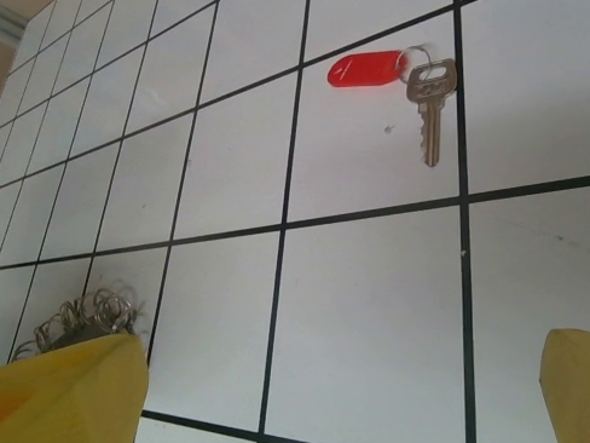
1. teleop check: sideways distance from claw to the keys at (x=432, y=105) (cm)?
right 4.3 centimeters
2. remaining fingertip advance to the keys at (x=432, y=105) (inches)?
approx. 5.7 inches
